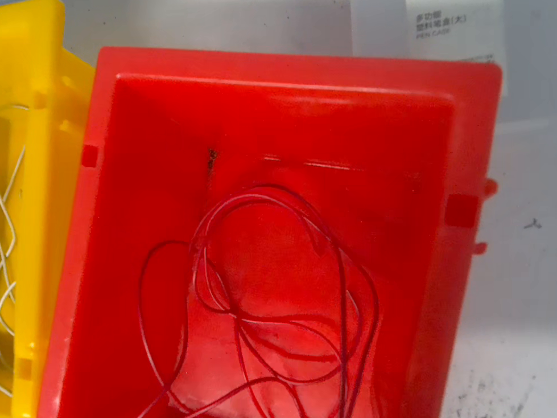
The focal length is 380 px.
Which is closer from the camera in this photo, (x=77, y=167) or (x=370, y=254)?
(x=77, y=167)

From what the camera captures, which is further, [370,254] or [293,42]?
[293,42]

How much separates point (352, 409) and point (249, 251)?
0.269 ft

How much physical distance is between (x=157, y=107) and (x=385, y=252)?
11.1cm

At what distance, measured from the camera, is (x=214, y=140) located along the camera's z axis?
178 mm

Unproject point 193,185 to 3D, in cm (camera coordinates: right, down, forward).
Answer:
(-4.2, -1.0, 18.5)

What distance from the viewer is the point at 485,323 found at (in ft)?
0.543

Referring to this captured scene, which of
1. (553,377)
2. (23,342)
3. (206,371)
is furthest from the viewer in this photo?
(206,371)

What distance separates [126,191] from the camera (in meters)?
0.139

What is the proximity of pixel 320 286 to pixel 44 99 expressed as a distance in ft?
0.436

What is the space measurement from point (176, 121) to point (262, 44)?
7.3 cm

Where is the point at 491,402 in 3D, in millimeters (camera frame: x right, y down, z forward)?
(88, 75, 161)

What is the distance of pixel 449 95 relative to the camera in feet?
0.347

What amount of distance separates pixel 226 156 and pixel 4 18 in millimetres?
102

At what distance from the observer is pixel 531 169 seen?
0.170 metres

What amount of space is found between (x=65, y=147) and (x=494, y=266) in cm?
17.7

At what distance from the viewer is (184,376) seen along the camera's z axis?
18.7 cm

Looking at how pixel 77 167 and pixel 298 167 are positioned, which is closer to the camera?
pixel 77 167

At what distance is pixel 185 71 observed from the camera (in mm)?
123

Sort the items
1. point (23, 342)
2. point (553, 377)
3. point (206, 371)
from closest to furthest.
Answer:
1. point (23, 342)
2. point (553, 377)
3. point (206, 371)

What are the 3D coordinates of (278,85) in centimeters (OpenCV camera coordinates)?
(-0.1, -3.3, 11.7)

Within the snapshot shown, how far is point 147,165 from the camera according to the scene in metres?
0.148

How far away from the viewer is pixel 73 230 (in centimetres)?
12.4
